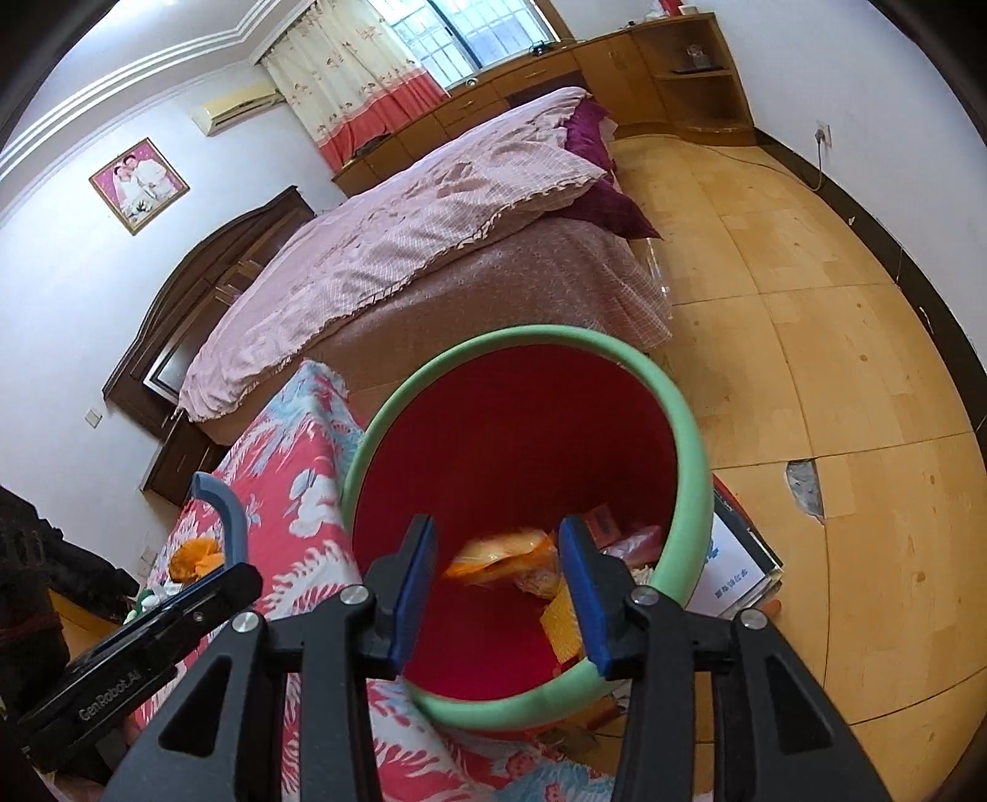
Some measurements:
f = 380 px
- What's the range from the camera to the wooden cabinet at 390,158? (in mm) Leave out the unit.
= 2452
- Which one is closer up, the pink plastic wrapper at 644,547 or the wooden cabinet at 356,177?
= pink plastic wrapper
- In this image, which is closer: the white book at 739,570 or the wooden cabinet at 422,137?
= white book
